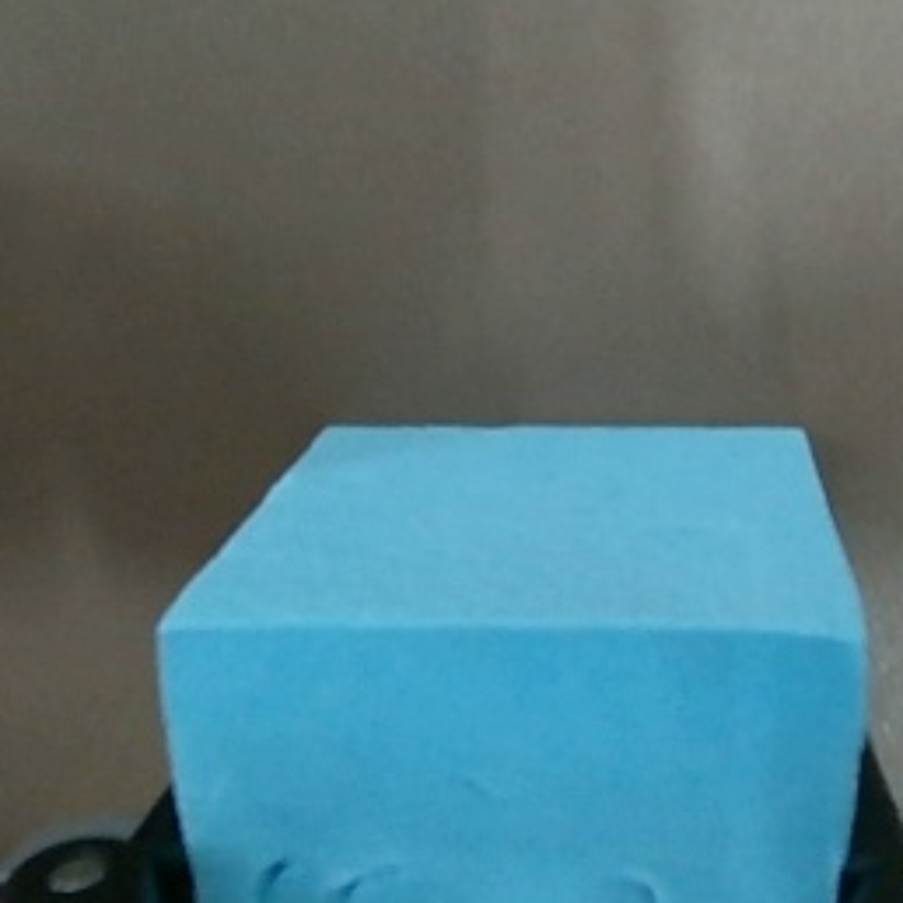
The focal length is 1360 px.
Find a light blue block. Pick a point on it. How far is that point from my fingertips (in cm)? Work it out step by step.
Where the fingertips would meet: pixel (545, 797), depth ≈ 16.4 cm
Light blue block: pixel (516, 691), depth ≈ 11.1 cm
Forward = object depth - fingertip depth = 11.1 - 16.4 = -5.3 cm
Right of the fingertips ≈ 0.1 cm
Down from the fingertips ≈ -2.9 cm
Total distance = √(forward² + right² + down²) = √((-5.3)² + 0.1² + (-2.9)²) = 6.0 cm
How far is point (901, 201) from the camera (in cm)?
16.2
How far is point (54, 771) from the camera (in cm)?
17.8
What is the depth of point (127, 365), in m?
0.167
